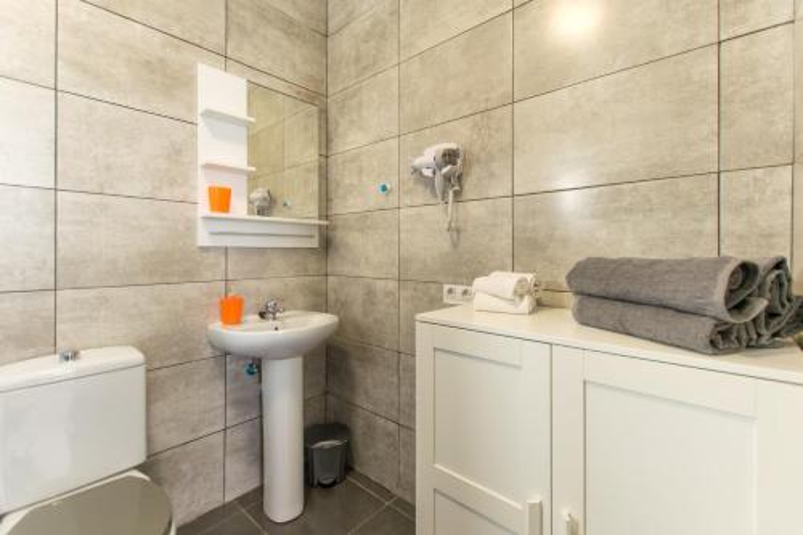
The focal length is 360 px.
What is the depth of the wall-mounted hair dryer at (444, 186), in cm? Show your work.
Edge pixels: (448, 142), (448, 231)
Actual size ≈ 34.8 cm
Apparent size = 231 - 142 = 89 px
Depth = focal length × actual size / apparent size = 360 × 34.8 / 89 = 140.8 cm
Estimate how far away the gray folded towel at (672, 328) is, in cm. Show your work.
Edge pixels: (572, 310), (747, 342)
Actual size ≈ 33.9 cm
Apparent size = √((747 - 572)² + (342 - 310)²) = 178 px
Depth = focal length × actual size / apparent size = 360 × 33.9 / 178 = 68.6 cm
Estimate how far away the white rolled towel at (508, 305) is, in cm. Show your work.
Edge pixels: (471, 302), (536, 305)
Actual size ≈ 19.8 cm
Apparent size = √((536 - 471)² + (305 - 302)²) = 65 px
Depth = focal length × actual size / apparent size = 360 × 19.8 / 65 = 109.7 cm
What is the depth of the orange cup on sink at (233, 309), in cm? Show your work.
Edge pixels: (231, 294), (231, 325)
Actual size ≈ 13.5 cm
Apparent size = 325 - 294 = 31 px
Depth = focal length × actual size / apparent size = 360 × 13.5 / 31 = 156.8 cm
